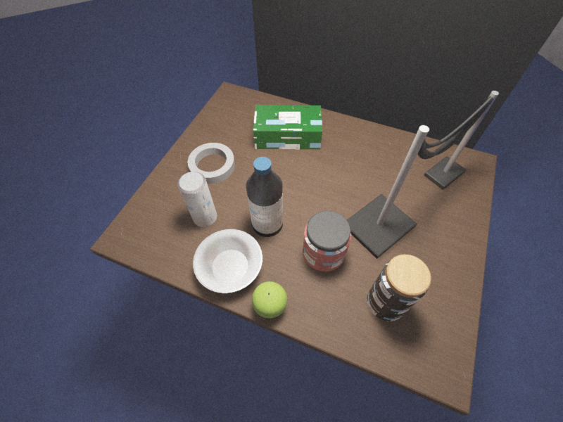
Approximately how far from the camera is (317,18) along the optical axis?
39.03 inches

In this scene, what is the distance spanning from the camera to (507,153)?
2.068m

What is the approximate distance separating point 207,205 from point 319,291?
281 millimetres

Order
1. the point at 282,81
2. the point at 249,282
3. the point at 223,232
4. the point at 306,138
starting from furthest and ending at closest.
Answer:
the point at 282,81 → the point at 306,138 → the point at 223,232 → the point at 249,282

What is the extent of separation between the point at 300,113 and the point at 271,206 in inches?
12.63

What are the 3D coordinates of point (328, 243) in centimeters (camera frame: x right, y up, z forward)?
(8.3, -5.7, 60.0)

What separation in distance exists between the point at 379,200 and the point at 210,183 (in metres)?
0.394

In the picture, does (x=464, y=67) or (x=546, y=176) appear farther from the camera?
(x=546, y=176)

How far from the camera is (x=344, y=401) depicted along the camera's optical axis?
4.482 feet

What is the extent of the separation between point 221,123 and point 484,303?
4.781 feet

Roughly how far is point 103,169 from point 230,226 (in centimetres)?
164.1

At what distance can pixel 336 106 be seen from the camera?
3.995 feet

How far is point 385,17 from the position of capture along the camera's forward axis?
915mm

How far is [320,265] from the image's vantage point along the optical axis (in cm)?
65.2

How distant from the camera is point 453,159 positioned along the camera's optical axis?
0.756 metres

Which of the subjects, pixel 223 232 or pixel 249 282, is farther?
pixel 223 232

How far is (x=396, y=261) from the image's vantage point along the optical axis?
0.532 metres

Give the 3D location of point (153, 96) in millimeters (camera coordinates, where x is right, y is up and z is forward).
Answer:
(-910, 815, 2389)

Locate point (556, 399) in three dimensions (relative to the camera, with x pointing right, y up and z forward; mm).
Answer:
(1112, -762, 1364)

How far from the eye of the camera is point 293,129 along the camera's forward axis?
2.652ft

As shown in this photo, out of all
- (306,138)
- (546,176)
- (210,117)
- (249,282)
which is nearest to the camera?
(249,282)

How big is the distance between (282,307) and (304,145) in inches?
16.50

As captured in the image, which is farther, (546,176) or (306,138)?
(546,176)
